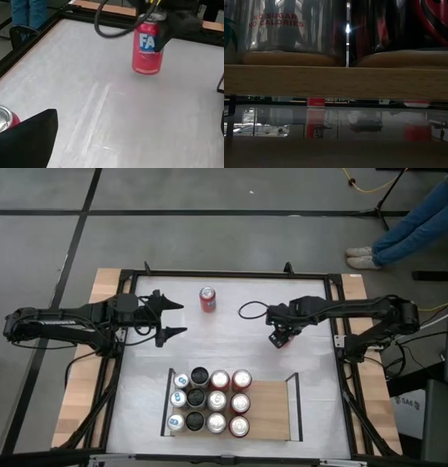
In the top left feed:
Tell me the distance from the viewpoint to point 48,39.
[A] 31.3 cm [B] 88.3 cm [C] 62.5 cm [D] 44.2 cm
Answer: [C] 62.5 cm
How far into the scene is point 178,37, counting from the camera?
[A] 67.7 cm [B] 45.2 cm
Answer: [A] 67.7 cm
Which sits in front relative to the camera, point 209,5 or the red can near 147,52?
[A] point 209,5 [B] the red can near 147,52
Answer: [B] the red can near 147,52
is the camera less than 30 cm away from point 158,77
[A] No [B] Yes
Answer: [A] No
Let me check the distance from the red can near 147,52 to point 161,115.
[A] 23.9 cm [B] 44.7 cm [C] 12.7 cm [D] 6.8 cm
Answer: [C] 12.7 cm
Give me the depth of point 120,75.
[A] 97.9 cm [B] 52.9 cm
Answer: [B] 52.9 cm
